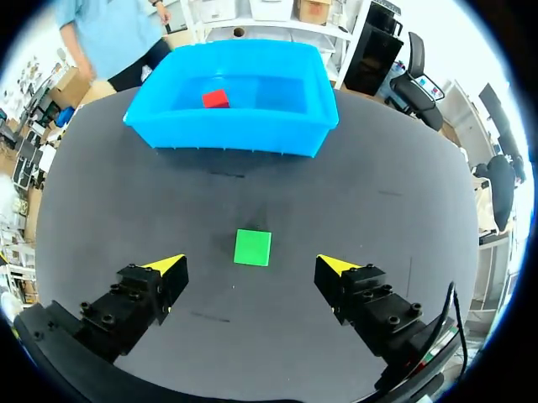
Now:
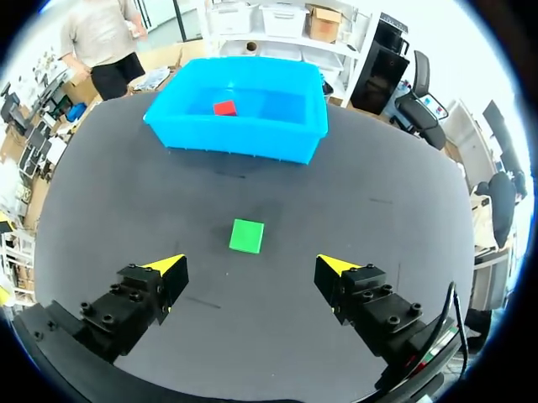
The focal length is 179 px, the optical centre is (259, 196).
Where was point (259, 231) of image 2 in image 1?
[266, 241]
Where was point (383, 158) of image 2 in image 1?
[390, 146]
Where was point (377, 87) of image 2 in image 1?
[370, 68]
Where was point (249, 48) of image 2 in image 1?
[236, 34]
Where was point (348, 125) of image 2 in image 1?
[351, 111]
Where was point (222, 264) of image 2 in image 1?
[226, 275]
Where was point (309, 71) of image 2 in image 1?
[308, 52]
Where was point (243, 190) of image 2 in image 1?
[243, 191]
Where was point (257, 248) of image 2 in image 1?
[266, 261]
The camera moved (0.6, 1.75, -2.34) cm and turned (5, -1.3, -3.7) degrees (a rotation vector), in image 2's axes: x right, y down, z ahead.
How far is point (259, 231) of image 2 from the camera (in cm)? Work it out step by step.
Same point in image 1: (266, 241)
Lens distortion: small
Without the rotation = (266, 241) rotated by (-5, 1.3, 3.7) degrees = (267, 259)
Parallax in y = 259 - 231 = 28 px
Pixels from centre = 259 - 196 = 63 px
Depth = (focal length * move down - pixels from centre * move ahead) / parallax = (179 * 1.75 - 63 * (-2.34)) / 28 = (313.25 - (-147.42)) / 28 = 460.67 / 28 = 16.5 cm
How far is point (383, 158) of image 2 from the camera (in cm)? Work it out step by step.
Same point in image 1: (390, 146)
Lens distortion: too large to triangulate
Estimated depth ≈ 23.5 cm
